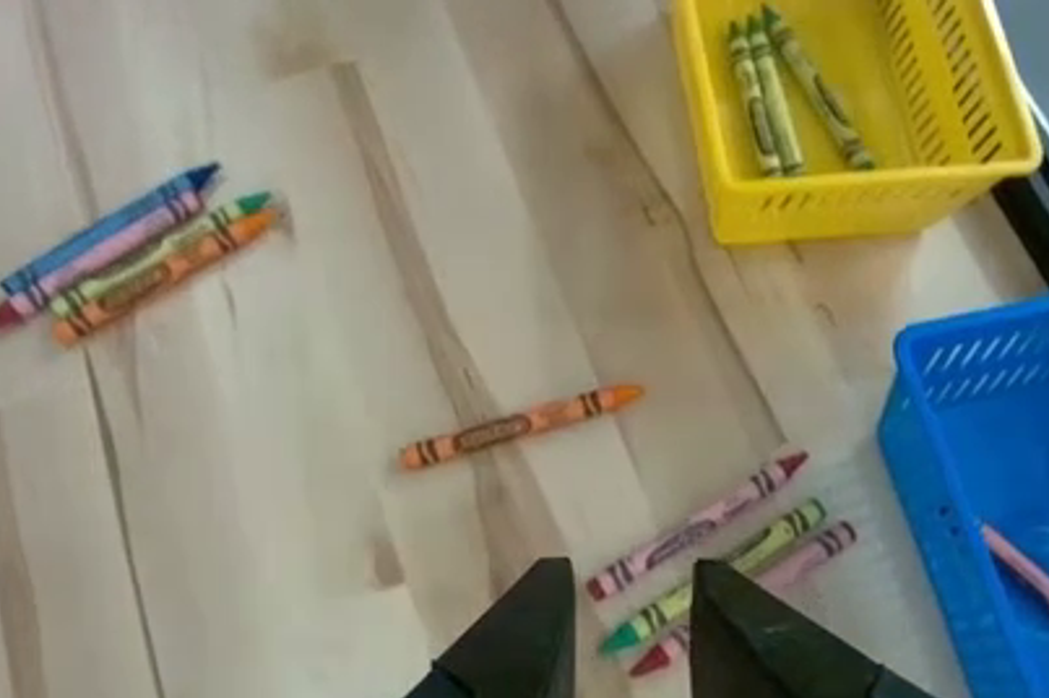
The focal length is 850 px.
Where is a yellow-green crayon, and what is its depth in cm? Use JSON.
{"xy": [823, 100], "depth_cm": 34.5}
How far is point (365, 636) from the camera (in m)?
0.28
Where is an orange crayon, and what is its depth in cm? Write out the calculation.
Position in the image: (199, 251)
Edges: (55, 334), (271, 208)
Span in the image = √((271 - 55)² + (334 - 208)²) = 250 px
True span ≈ 9.1 cm
Depth = focal length · true span / span in the image = 850 · 9.1 / 250 = 30.9 cm
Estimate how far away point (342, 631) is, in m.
0.28
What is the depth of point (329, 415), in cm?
30.6
